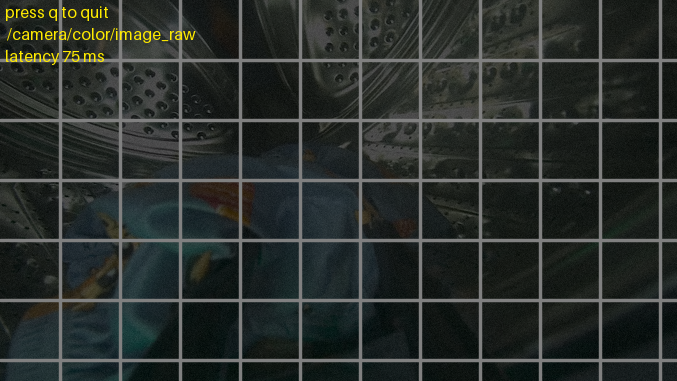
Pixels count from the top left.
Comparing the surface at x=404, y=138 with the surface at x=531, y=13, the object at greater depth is the surface at x=404, y=138.
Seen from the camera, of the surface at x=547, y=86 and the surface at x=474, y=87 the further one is the surface at x=474, y=87.
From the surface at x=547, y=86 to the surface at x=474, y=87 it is 4.7 cm.
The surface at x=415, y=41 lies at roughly 23.4 cm from the camera.
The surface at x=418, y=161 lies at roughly 23.1 cm from the camera.
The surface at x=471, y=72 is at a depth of 20.5 cm.
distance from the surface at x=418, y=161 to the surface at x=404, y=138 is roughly 2.6 cm
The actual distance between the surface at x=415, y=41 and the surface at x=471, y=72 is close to 5.7 cm.
